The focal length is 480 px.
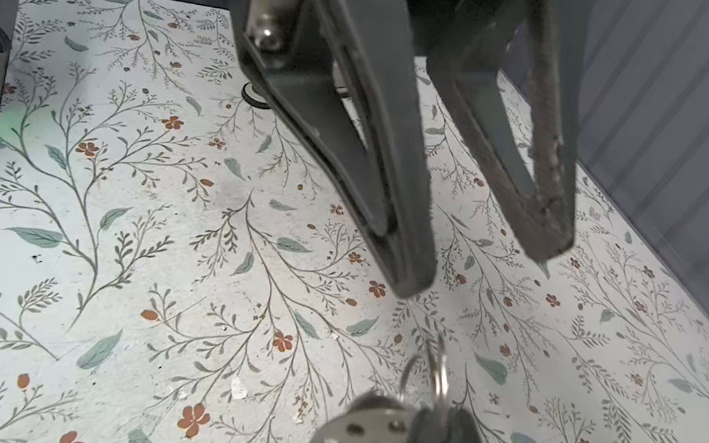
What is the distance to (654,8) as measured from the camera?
0.62 meters

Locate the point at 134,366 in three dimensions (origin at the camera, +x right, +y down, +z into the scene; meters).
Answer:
(-0.135, 0.084, 0.352)

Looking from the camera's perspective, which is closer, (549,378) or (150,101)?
(549,378)

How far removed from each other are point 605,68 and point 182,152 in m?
0.64

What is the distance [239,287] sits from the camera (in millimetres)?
409

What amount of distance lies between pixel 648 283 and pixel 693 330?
7.1cm

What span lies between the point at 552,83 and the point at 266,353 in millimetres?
319

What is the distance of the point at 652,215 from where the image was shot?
65.5cm

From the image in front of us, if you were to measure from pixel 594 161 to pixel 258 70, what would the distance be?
2.465ft

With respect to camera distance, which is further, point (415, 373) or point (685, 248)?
point (685, 248)

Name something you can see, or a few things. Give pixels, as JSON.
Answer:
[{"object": "thin wire ring", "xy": [436, 375]}]

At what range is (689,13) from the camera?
0.57m

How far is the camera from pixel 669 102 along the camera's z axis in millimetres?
615

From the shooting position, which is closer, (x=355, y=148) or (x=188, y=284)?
(x=355, y=148)

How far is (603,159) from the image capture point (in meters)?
0.73

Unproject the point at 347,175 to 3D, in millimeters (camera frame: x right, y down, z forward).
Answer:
(-1, -11, 115)

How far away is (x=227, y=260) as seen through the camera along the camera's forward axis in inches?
16.60

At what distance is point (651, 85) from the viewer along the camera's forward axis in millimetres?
638
